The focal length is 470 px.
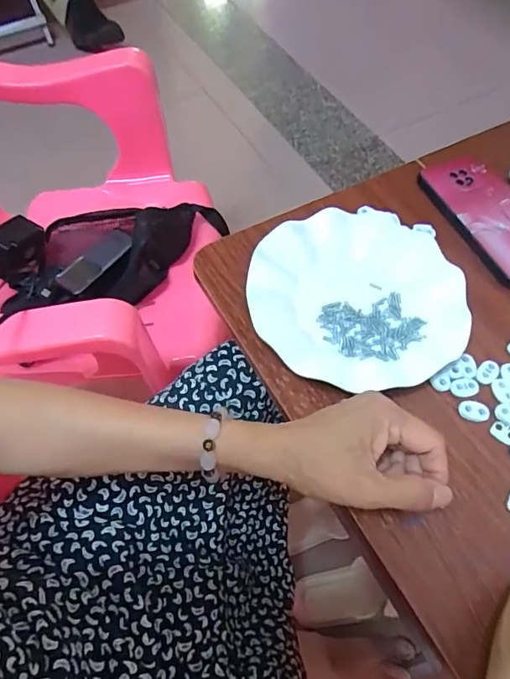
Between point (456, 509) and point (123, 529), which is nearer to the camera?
point (456, 509)

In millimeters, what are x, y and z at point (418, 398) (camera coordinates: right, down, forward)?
(133, 48, 383)

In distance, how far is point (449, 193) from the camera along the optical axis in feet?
1.621

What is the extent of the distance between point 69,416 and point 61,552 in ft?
0.554

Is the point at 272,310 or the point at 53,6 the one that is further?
the point at 53,6

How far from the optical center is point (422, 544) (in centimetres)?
33.2

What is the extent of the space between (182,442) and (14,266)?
1.710ft

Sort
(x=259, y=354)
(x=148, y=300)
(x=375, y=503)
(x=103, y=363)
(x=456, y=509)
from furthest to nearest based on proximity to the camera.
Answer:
1. (x=148, y=300)
2. (x=103, y=363)
3. (x=259, y=354)
4. (x=456, y=509)
5. (x=375, y=503)

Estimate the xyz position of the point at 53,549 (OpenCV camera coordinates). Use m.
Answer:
(-0.179, 0.187, 0.416)

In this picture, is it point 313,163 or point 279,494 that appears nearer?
point 279,494

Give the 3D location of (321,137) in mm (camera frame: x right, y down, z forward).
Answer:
(199, -604, 1399)

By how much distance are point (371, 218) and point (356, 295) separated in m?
0.092

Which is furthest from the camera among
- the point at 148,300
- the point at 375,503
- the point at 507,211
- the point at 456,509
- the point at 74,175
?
the point at 74,175

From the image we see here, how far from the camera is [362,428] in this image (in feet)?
1.004

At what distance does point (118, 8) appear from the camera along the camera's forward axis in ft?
5.860

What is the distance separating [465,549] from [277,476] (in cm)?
14.7

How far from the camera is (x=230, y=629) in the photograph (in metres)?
0.471

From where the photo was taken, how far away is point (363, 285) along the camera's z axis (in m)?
0.435

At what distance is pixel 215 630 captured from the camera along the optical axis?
45.0cm

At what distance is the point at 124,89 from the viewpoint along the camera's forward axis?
715 mm

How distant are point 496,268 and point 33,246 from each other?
65.3cm

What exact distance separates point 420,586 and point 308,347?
190mm

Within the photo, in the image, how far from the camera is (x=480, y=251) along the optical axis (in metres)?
0.458
